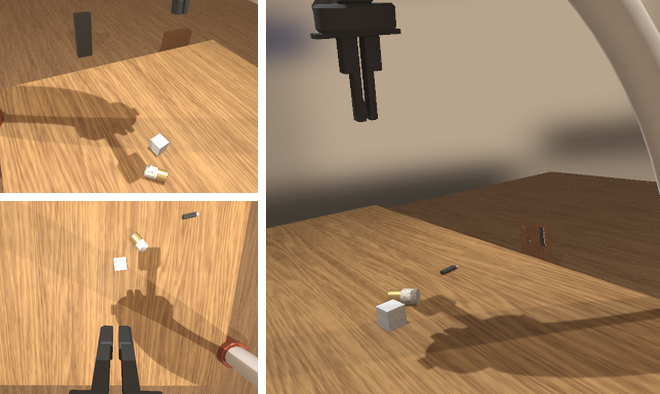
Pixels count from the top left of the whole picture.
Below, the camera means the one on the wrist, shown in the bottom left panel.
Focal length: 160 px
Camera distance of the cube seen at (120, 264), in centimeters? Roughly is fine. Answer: It's 41cm away.
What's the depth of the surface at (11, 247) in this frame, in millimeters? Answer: 395mm or so.
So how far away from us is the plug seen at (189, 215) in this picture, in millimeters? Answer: Somewhere near 435mm.
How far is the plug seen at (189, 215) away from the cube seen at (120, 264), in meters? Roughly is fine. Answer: Best guess: 0.23m.
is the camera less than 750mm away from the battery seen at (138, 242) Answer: Yes.
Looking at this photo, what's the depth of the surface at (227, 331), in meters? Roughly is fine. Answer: About 0.53m.
